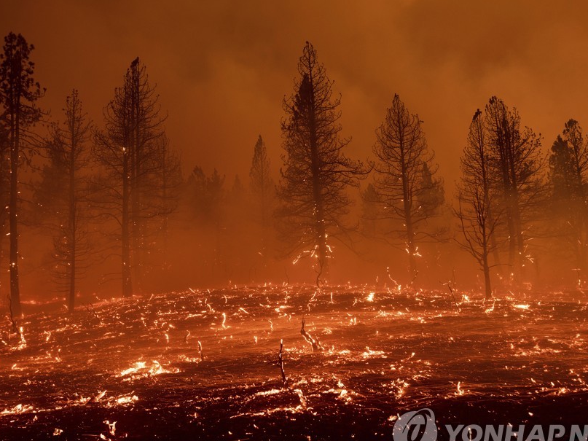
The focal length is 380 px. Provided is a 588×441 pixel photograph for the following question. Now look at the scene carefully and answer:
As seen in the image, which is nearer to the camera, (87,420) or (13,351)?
(87,420)

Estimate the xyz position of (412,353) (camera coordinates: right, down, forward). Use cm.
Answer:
(188, 212, 608)

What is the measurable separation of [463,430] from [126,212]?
65.3 feet

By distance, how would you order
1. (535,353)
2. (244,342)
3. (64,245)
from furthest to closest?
(64,245) → (244,342) → (535,353)

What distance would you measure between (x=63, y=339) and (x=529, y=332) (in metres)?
11.0

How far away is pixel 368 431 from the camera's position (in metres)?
3.57

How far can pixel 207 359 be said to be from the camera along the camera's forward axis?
6.39 m

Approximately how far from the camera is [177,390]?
15.8 ft

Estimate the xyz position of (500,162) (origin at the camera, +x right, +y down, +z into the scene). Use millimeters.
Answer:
(13248, -3705, 24887)

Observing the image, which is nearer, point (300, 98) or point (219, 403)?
point (219, 403)

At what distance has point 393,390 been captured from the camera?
173 inches

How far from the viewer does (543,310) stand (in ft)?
34.7

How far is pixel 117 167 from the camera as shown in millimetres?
21381

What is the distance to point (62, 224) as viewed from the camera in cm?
2683

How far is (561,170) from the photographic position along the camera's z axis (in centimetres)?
3009

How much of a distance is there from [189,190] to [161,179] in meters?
9.63

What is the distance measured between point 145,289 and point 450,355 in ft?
106

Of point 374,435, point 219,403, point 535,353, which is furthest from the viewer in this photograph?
point 535,353

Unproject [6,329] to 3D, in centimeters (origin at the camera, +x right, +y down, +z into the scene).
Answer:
(-964, 364, 1249)

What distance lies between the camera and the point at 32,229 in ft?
114

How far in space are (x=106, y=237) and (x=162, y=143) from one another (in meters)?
14.4

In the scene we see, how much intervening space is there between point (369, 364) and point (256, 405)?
207 cm

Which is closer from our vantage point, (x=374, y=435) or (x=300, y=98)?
(x=374, y=435)
